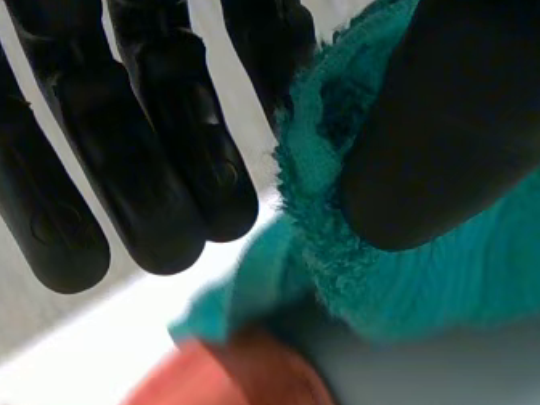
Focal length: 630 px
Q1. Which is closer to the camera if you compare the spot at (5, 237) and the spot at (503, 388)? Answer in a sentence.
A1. The closer one is the spot at (503, 388).

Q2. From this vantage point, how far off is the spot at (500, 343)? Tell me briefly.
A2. Close to 27.8 centimetres.

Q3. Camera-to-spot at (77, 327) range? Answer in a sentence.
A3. The camera is 61.4 centimetres from the spot at (77, 327).

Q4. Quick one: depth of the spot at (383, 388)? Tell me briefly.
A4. Somewhere near 28.8 centimetres.

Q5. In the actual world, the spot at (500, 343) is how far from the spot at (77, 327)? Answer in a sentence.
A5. I'd say 45.1 centimetres.

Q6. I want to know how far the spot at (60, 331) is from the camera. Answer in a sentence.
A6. That's 63.4 centimetres.

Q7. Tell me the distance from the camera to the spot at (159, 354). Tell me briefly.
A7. 45.7 centimetres.

